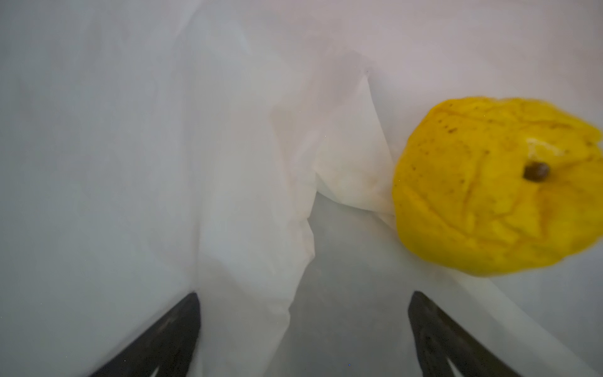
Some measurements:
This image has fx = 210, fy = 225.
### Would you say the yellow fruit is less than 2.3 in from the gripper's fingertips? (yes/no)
no

